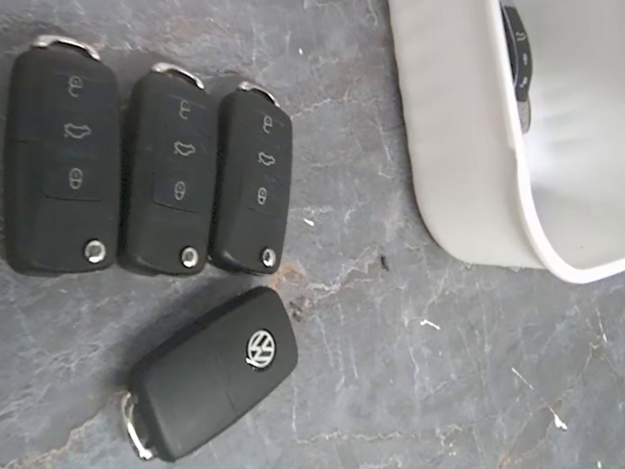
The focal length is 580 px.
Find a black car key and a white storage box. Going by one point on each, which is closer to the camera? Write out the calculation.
Black car key: pixel (65, 93), depth: about 17.6 cm
White storage box: pixel (552, 198), depth: about 36.8 cm
Compare the depths: 17.6 < 36.8
Closer: black car key
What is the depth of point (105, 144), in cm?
18.1
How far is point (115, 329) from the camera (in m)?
0.192
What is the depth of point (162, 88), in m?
0.198
